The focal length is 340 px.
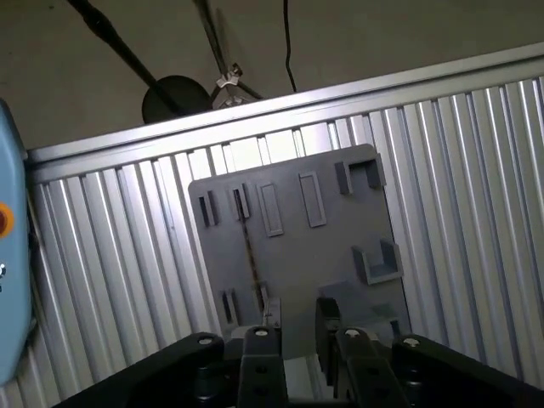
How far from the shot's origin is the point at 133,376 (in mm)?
86

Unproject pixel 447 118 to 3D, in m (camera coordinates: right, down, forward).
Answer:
(0.196, -0.100, 0.373)

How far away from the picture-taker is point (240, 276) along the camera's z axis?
14.38 inches

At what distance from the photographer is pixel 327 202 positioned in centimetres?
36.5

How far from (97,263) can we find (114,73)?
94.0cm

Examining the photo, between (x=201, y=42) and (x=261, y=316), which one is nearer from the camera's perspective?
(x=261, y=316)

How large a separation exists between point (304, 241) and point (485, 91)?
0.875 feet

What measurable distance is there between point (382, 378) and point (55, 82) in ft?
4.34

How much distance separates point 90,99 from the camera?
1.09 metres

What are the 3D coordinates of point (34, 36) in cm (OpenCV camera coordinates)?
(-77.0, -55.2, 107.4)

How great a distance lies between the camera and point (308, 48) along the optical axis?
3.656 ft

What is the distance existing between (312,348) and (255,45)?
1014 millimetres

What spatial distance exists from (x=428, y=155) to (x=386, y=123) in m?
0.06

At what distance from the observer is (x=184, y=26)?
1.10m

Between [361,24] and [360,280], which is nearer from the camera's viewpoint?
[360,280]

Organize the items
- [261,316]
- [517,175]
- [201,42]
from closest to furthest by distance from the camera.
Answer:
[261,316] < [517,175] < [201,42]

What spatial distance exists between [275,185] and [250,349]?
0.883 ft

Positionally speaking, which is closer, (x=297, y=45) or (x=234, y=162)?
(x=234, y=162)

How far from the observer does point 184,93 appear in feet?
3.59

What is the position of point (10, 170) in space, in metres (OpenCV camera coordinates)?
(-0.251, -0.036, 0.319)

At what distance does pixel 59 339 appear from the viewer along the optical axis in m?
0.37

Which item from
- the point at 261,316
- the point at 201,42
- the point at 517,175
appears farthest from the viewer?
the point at 201,42

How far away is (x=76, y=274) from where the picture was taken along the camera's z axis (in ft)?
1.20
